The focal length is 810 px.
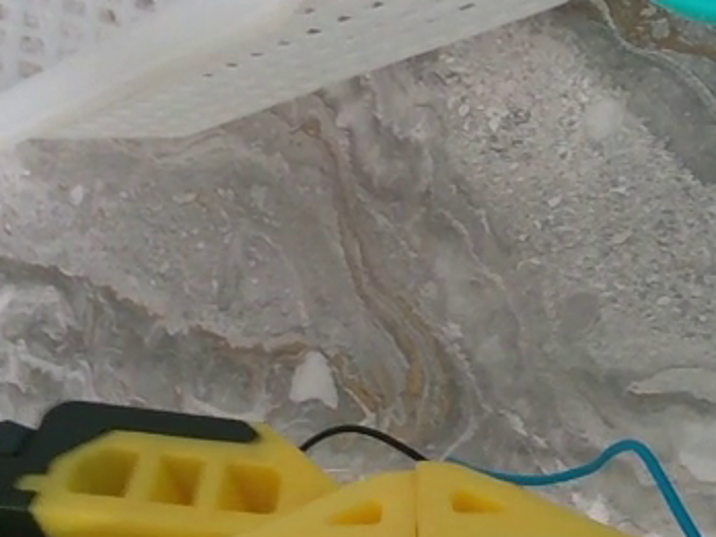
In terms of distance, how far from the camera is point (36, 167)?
415mm

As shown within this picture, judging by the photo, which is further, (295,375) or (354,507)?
(295,375)

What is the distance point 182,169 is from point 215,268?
0.164ft

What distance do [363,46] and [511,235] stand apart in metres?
0.070

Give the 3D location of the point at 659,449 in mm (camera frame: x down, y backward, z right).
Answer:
(44, -197, 74)

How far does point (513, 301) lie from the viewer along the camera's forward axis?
0.229 metres

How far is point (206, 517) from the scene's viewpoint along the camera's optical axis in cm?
13.3

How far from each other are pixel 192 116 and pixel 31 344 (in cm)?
16.8

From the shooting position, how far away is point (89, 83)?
0.187 metres

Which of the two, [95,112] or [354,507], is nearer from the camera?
[354,507]

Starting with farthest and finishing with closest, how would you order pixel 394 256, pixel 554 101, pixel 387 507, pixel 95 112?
pixel 394 256
pixel 554 101
pixel 95 112
pixel 387 507

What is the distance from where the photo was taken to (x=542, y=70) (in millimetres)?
233

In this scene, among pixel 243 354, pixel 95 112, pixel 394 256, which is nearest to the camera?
pixel 95 112

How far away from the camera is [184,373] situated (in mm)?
317

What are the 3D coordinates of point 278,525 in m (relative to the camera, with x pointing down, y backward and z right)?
(0.024, -0.080, -0.007)

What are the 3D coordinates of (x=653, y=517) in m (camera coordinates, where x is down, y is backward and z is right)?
(0.060, -0.196, 0.072)

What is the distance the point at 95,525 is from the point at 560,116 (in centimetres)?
16.2

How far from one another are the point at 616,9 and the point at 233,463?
0.163 metres

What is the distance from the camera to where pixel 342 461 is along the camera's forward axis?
260 millimetres

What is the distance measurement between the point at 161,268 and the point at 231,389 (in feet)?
0.221

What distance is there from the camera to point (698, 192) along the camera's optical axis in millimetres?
199

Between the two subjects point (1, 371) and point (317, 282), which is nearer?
point (317, 282)

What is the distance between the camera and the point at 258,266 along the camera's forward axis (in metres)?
0.299
